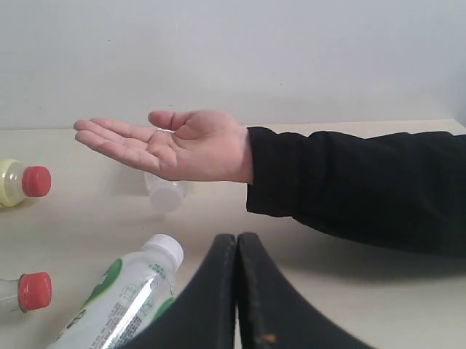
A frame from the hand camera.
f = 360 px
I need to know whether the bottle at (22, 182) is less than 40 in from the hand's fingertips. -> yes
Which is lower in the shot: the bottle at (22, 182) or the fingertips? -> the fingertips
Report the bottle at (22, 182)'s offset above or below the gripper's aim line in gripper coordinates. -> down 11.4 cm
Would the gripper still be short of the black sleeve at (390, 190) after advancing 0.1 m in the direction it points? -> yes
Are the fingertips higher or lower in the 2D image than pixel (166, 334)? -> higher
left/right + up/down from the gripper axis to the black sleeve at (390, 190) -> right 13.7 cm and down 6.0 cm
